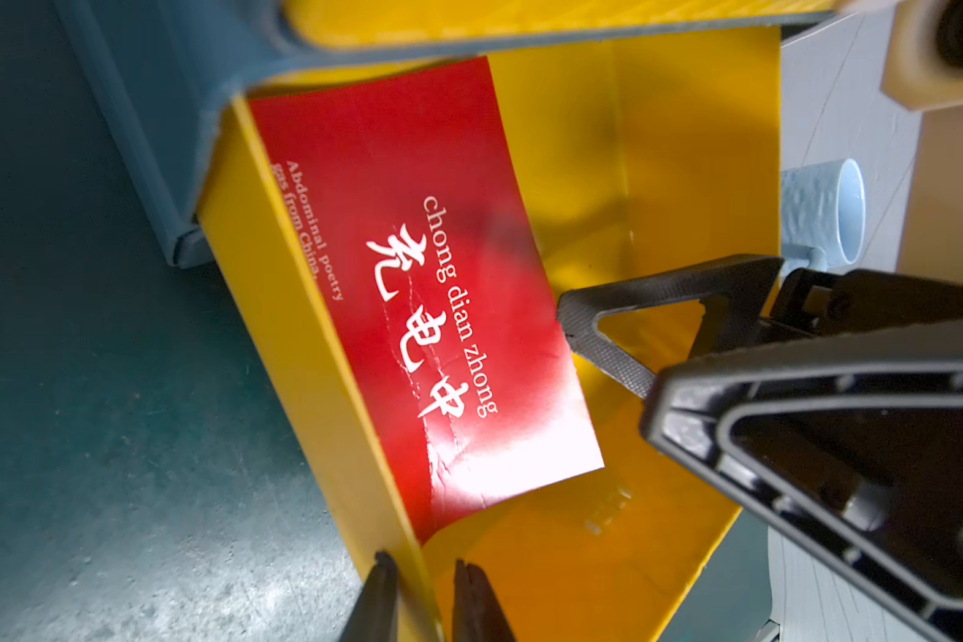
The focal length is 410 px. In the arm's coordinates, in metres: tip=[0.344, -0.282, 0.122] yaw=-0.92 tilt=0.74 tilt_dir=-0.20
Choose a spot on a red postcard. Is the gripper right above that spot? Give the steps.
Red postcard: at (422, 287)
Going straight down, the gripper lands at: (431, 592)
Gap right in the picture ≈ 0.009 m (measured in the arm's xy plane; from this camera angle, the point appears left of the landing spot)
Gap up in the picture ≈ 0.069 m
Picture right, in the arm's axes = (cos(yaw), sin(yaw)) = (cos(-0.92), sin(-0.92)) = (0.606, -0.796)
Picture up, in the arm's axes = (-sin(yaw), cos(yaw)) = (0.796, 0.606)
Move = gap right * picture right + gap up * picture up = 0.009 * (0.606, -0.796) + 0.069 * (0.796, 0.606) = (0.060, 0.035) m
Goal = tip + move = (0.344, -0.282) + (0.060, 0.035) = (0.404, -0.247) m
Length of the move = sqrt(0.060^2 + 0.035^2) = 0.069 m
Lined up (within 0.02 m)? 0.069 >= 0.02, so no
